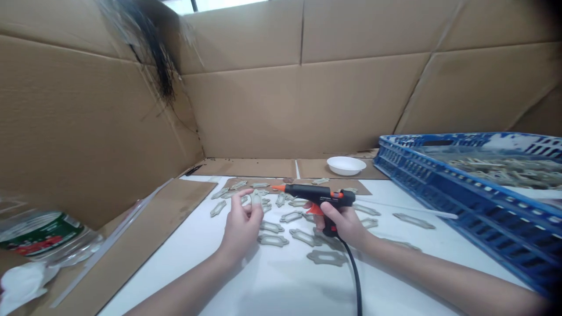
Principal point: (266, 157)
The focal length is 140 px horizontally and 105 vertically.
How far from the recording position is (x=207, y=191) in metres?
0.44

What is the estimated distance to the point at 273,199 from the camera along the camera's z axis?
38.3 cm

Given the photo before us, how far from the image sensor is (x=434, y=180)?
0.31m

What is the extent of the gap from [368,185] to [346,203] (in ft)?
0.95

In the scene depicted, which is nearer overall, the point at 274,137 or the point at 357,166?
the point at 357,166

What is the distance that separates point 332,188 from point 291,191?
0.25 meters

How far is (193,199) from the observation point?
401mm

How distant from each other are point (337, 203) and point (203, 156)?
0.64 meters

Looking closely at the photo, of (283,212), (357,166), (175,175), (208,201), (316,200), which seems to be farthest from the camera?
(175,175)

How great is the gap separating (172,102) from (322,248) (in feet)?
2.13

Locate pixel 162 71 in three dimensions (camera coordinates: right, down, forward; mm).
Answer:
(-287, -316, 382)

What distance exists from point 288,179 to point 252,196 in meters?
0.23

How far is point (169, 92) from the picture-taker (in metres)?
0.43

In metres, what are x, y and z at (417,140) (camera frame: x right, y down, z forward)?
(0.549, -0.085, 0.504)

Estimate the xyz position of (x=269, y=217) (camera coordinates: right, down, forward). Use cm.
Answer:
(0.7, 18.6, 32.5)

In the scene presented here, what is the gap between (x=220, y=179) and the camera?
0.49 meters

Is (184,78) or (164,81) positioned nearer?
(164,81)

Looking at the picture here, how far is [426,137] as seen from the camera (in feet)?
1.62

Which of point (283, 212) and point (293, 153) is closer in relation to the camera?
point (283, 212)

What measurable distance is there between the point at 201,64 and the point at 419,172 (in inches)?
30.83

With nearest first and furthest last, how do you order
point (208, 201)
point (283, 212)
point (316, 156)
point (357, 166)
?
1. point (283, 212)
2. point (208, 201)
3. point (357, 166)
4. point (316, 156)

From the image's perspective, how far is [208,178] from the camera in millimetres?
505

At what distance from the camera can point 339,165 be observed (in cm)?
47.3
